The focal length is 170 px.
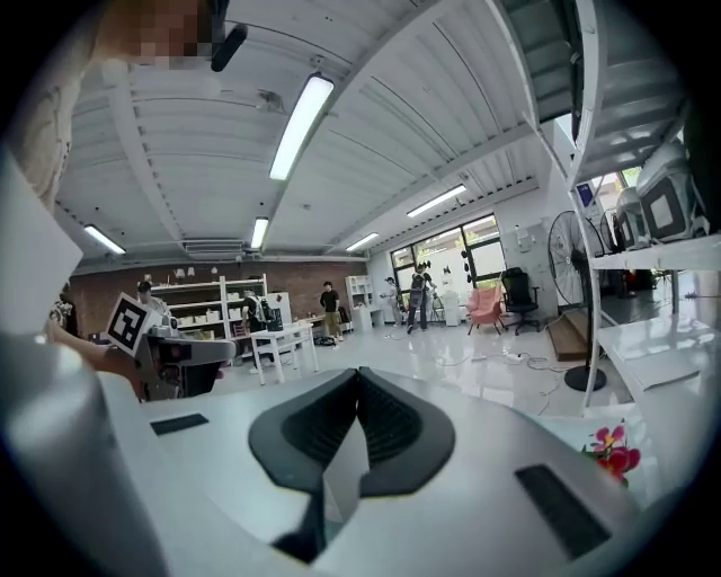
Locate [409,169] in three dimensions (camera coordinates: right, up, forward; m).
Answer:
(0.781, 1.830, 2.348)

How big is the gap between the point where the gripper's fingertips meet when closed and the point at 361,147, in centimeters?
249.1

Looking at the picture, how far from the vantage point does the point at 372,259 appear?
5.481m

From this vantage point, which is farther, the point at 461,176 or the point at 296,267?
the point at 296,267

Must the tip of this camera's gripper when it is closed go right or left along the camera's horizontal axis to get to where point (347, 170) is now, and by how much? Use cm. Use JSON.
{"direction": "left", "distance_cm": 18.1}

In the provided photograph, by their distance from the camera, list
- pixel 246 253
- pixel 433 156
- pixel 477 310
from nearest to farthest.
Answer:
pixel 433 156
pixel 477 310
pixel 246 253

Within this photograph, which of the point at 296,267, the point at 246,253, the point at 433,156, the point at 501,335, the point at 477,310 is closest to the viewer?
the point at 433,156

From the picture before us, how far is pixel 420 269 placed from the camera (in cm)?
424.5

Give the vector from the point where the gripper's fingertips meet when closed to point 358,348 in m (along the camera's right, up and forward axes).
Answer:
(-0.026, -1.327, 3.421)

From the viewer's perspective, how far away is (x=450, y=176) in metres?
2.270

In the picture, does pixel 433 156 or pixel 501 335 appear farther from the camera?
pixel 501 335

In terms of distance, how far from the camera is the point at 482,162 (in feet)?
6.975

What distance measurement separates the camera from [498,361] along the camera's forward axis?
1.723 metres

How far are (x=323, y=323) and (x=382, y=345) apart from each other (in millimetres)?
2061

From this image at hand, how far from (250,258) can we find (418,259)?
4.622 m

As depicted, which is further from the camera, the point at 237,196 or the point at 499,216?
the point at 499,216

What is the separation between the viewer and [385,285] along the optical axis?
5.231 metres

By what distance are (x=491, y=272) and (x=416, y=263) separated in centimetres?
204.2

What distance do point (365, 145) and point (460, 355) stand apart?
3202mm

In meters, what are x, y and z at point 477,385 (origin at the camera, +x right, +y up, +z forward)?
(1.236, -1.073, 1.435)

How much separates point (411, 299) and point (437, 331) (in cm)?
98.6

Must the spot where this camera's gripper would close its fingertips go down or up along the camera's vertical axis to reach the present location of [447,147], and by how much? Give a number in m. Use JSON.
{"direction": "up", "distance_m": 2.003}

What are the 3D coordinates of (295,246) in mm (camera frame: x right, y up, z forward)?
(-1858, 1109, 4660)

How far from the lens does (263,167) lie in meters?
1.808

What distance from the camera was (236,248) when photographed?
137.82 inches

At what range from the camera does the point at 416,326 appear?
435.0cm

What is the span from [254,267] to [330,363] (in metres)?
3.169
